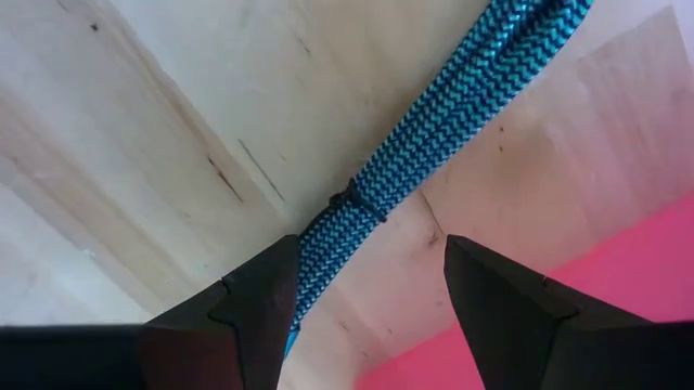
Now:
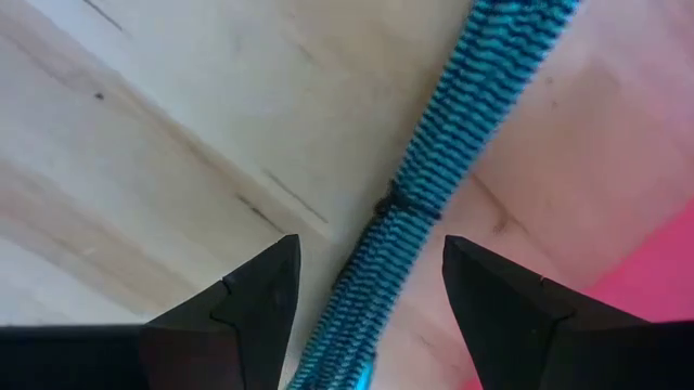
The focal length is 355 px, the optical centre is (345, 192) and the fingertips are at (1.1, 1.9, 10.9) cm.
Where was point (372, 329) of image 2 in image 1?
[303, 304]
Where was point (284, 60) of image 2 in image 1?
[281, 46]
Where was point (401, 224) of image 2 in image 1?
[351, 219]
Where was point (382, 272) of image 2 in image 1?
[323, 256]
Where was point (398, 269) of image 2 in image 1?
[338, 256]
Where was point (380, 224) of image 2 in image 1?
[332, 215]
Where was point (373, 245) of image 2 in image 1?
[322, 231]
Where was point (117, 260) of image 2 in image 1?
[72, 191]
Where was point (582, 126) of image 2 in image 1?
[518, 172]
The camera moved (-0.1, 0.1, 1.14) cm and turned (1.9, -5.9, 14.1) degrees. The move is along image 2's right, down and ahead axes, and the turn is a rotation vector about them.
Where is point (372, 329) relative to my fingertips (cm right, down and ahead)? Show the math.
In image 1: (303, 304)
Lens distortion: small
With the camera's turn undone = (303, 304) rotated by (-1.9, 5.9, -14.1) degrees = (369, 319)
Parallax in y = 319 - 329 = -10 px
Pixels from centre = 319 - 192 = 127 px
Depth = (focal length × move down - pixels from centre × move ahead) / parallax = (355 × 0.1 - 127 × 1.14) / (-10) = (35.5 - 144.78) / (-10) = -109.28 / (-10) = 10.9 cm
Right of the camera = (x - centre x) × depth / focal length = (372 - 345) × 10.9 / 355 = 0.8 cm
Down from the camera = (y - centre y) × depth / focal length = (329 - 192) × 10.9 / 355 = 4.2 cm
Offset = (right, down, depth) - fingertips = (0.8, 4.2, 10.9) - (1.1, 1.9, 10.9) = (-0.3, 2.3, 0.0) cm
Between the fingers? no
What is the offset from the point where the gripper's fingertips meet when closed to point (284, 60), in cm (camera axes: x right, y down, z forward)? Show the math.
In image 1: (281, 46)
Lens distortion: small
With the camera's turn undone = (281, 46) rotated by (-1.9, 5.9, -14.1) degrees = (287, 77)
Parallax in y = 77 - 60 = 17 px
Pixels from centre = 77 - 192 = -115 px
Depth = (focal length × move down - pixels from centre × move ahead) / parallax = (355 × 0.1 - (-115) × 1.14) / 17 = (35.5 - (-131.1)) / 17 = 166.6 / 17 = 9.8 cm
Right of the camera = (x - centre x) × depth / focal length = (284 - 345) × 9.8 / 355 = -1.7 cm
Down from the camera = (y - centre y) × depth / focal length = (60 - 192) × 9.8 / 355 = -3.6 cm
Offset = (right, down, depth) - fingertips = (-1.7, -3.6, 9.8) - (1.1, 1.9, 10.9) = (-2.8, -5.5, -1.1) cm
Between the fingers? no
